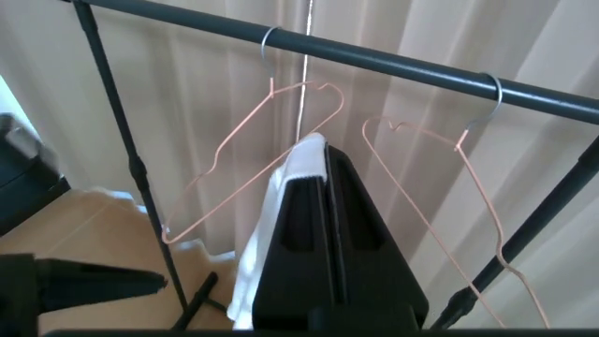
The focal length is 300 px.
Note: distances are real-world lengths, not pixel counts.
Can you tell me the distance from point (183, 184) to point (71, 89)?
1.852 ft

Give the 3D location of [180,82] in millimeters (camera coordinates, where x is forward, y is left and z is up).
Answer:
(914, 352, 257)

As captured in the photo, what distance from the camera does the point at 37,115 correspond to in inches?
55.07

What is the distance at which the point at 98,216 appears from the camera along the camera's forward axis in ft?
5.445

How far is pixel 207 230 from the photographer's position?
1.369 m

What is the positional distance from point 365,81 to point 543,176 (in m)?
0.441

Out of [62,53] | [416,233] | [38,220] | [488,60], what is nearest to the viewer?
[488,60]

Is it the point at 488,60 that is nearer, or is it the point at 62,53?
the point at 488,60

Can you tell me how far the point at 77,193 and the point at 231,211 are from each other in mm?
1163

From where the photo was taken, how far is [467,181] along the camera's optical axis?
713mm

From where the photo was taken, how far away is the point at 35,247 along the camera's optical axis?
1482 millimetres

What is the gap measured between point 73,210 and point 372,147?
67.86 inches

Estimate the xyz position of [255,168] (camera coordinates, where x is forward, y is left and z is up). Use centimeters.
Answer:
(100.4, 13.8, 0.1)

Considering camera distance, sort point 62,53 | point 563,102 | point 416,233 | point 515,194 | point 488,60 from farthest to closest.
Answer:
1. point 62,53
2. point 416,233
3. point 515,194
4. point 488,60
5. point 563,102

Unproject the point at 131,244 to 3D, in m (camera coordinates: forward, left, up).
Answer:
(1.542, 0.844, -0.390)

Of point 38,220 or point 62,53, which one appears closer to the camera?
point 62,53

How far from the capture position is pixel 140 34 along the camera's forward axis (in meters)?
0.868

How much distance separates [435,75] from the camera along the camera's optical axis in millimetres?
347

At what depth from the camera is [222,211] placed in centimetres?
123.9

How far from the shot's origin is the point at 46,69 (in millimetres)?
1159

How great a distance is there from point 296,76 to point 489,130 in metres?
0.433

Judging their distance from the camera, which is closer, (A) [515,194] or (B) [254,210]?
(A) [515,194]

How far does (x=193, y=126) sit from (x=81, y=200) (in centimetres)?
119.5
